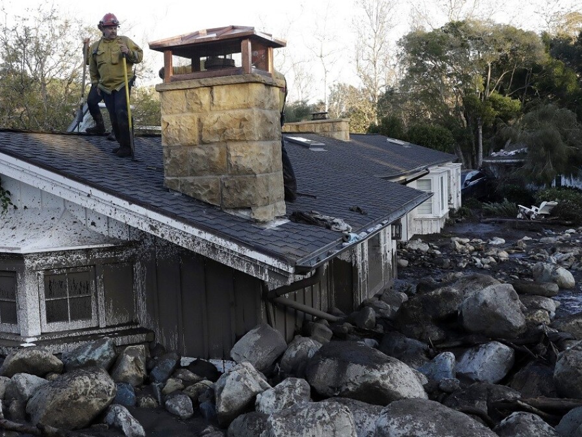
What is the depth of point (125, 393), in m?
6.016
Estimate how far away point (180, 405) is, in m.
5.854
